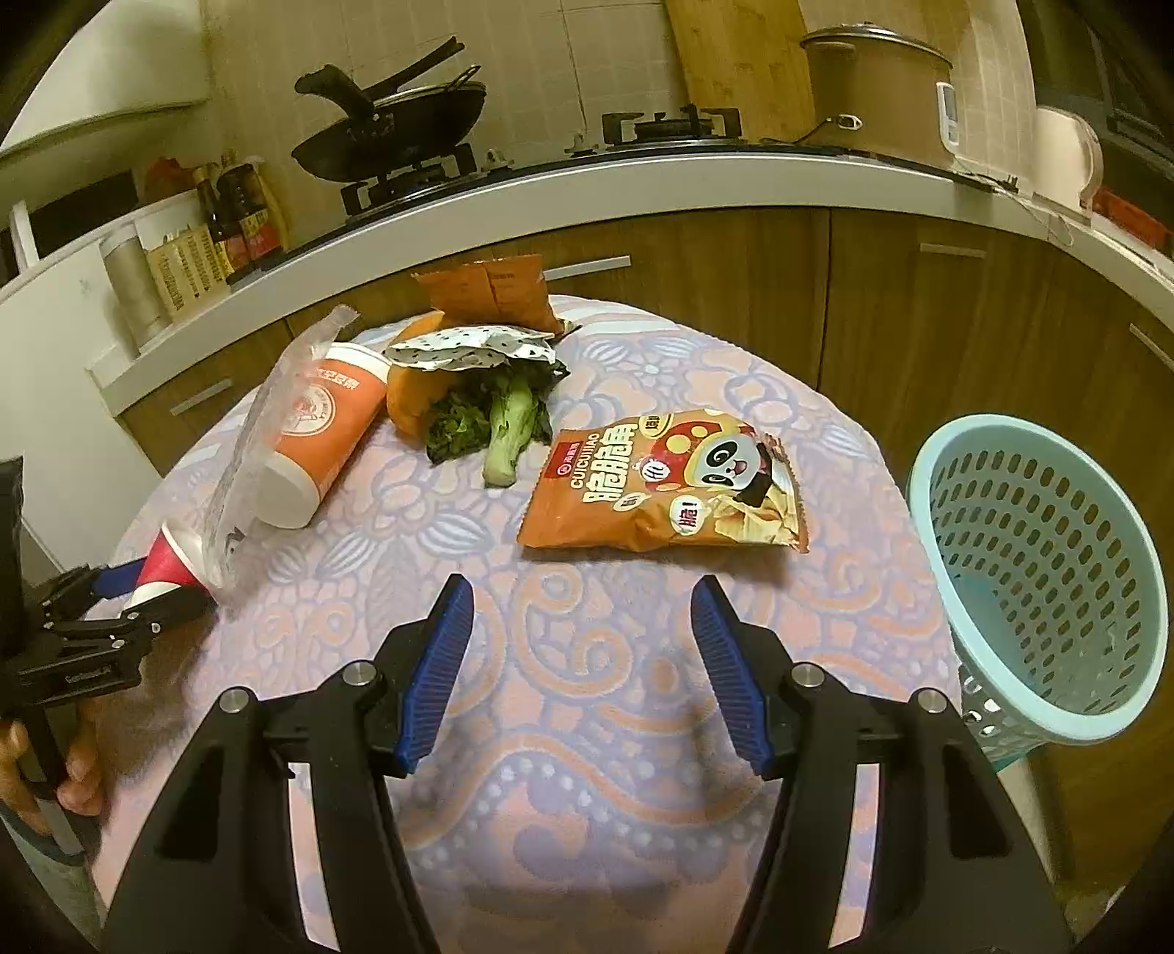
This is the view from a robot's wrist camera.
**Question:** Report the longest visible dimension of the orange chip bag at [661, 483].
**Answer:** 0.108 m.

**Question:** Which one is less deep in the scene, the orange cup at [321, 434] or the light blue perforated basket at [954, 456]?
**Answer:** The orange cup.

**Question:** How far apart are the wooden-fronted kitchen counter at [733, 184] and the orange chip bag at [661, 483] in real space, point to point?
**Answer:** 0.332 m.

